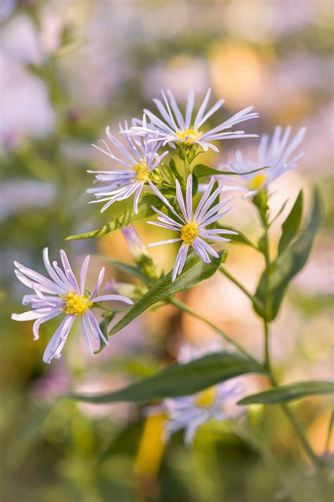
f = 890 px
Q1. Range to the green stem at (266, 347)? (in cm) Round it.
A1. Close to 23 centimetres.

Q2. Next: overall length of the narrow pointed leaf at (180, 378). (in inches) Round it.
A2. close to 2 inches

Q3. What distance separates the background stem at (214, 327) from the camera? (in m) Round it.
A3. That's 0.23 metres.

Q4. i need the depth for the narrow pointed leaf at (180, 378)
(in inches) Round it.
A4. It's 10 inches away.

